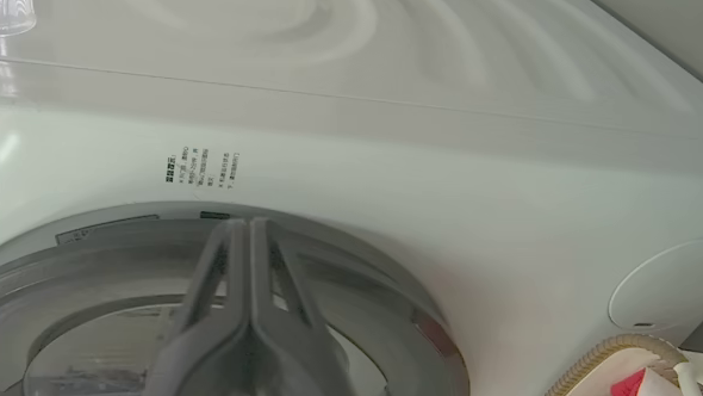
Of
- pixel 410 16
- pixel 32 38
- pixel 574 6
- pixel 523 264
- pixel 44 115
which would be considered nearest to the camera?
pixel 44 115

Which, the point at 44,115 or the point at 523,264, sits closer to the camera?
the point at 44,115

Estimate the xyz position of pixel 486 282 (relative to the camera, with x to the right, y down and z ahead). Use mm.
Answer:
(105, 68, 506)

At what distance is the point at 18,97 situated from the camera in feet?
1.133

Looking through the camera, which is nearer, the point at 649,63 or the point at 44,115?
the point at 44,115

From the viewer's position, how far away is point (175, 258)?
38.1 cm

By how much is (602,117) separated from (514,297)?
15.8cm

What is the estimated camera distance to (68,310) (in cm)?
42.1

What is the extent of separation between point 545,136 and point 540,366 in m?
0.247

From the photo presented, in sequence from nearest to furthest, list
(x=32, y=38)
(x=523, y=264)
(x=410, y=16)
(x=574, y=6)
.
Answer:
1. (x=32, y=38)
2. (x=523, y=264)
3. (x=410, y=16)
4. (x=574, y=6)

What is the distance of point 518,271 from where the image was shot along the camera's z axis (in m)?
0.505

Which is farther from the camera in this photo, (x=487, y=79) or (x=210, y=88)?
(x=487, y=79)

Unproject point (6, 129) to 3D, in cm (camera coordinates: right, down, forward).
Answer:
(-22.6, -4.5, 34.7)

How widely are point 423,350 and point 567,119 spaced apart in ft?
0.682

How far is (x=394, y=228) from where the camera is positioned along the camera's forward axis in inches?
17.88

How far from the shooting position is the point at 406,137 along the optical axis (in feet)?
1.355

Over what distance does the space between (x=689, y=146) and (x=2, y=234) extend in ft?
1.711

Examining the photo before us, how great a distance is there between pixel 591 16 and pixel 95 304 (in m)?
0.623

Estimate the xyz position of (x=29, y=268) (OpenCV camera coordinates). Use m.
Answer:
(-0.225, 0.050, 0.374)

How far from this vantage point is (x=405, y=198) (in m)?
0.439

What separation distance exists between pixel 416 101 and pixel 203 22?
0.200 meters

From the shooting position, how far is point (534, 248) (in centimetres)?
49.2

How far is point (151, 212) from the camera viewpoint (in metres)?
0.396
